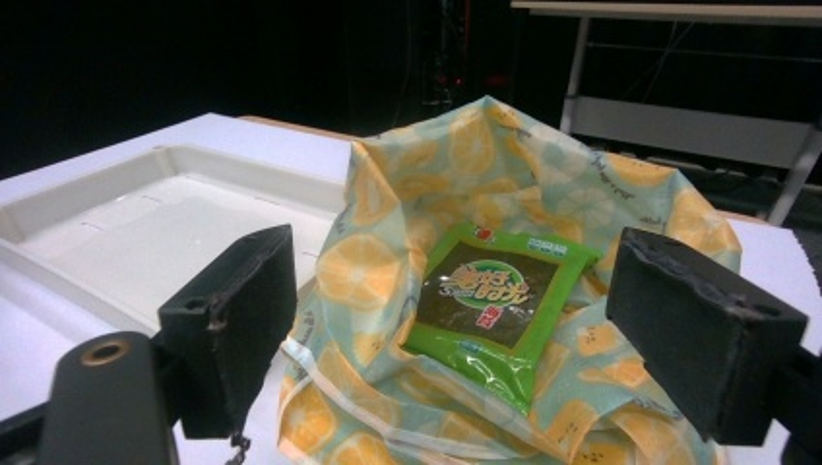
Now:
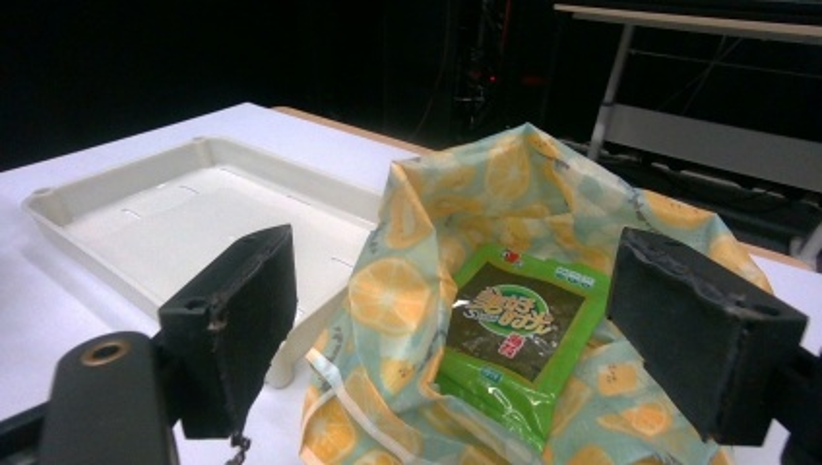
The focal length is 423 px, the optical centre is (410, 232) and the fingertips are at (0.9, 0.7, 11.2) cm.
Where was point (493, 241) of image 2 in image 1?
[465, 221]
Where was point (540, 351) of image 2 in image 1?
[518, 320]
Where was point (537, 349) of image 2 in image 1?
[515, 318]
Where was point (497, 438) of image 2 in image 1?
[475, 396]
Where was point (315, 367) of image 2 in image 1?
[288, 353]
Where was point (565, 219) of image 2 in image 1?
[534, 195]
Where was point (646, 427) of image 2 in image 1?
[627, 380]
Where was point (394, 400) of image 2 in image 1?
[367, 370]
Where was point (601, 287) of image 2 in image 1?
[575, 254]
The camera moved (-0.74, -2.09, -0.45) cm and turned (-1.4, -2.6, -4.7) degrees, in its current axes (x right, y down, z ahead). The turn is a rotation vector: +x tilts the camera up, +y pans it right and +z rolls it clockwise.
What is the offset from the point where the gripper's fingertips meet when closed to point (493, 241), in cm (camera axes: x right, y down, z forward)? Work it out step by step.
Match in image 1: (465, 221)
Lens distortion: small
With the camera's turn undone = (465, 221) rotated by (1.4, 2.6, 4.7) degrees = (486, 216)
Disparity in y = 216 − 241 = -25 px
Pixels from centre = 216 − 232 = -16 px
Depth = (focal length × move down − pixels from centre × move ahead) / disparity = (423 × (-2.09) − (-16) × (-0.45)) / (-25) = (-884.07 − 7.2) / (-25) = -891.27 / (-25) = 35.7 cm
Right of the camera = (x − centre x) × depth / focal length = (493 − 410) × 35.7 / 423 = 7.0 cm
Down from the camera = (y − centre y) × depth / focal length = (241 − 232) × 35.7 / 423 = 0.8 cm
Offset = (right, down, depth) − fingertips = (7.0, 0.8, 35.7) − (0.9, 0.7, 11.2) = (6.1, 0.1, 24.5) cm
Would closing now pinch that exact spot? no
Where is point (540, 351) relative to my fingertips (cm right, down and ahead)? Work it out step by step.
Match in image 1: (518, 320)
Lens distortion: small
With the camera's turn undone = (518, 320) rotated by (1.4, 2.6, 4.7) degrees = (531, 320)
Disparity in y = 320 − 351 = -31 px
Pixels from centre = 320 − 232 = 88 px
Depth = (focal length × move down − pixels from centre × move ahead) / disparity = (423 × (-2.09) − 88 × (-0.45)) / (-31) = (-884.07 − (-39.6)) / (-31) = -844.47 / (-31) = 27.2 cm
Right of the camera = (x − centre x) × depth / focal length = (540 − 410) × 27.2 / 423 = 8.4 cm
Down from the camera = (y − centre y) × depth / focal length = (351 − 232) × 27.2 / 423 = 7.7 cm
Offset = (right, down, depth) − fingertips = (8.4, 7.7, 27.2) − (0.9, 0.7, 11.2) = (7.5, 7.0, 16.0) cm
Would closing now pinch that exact spot? no
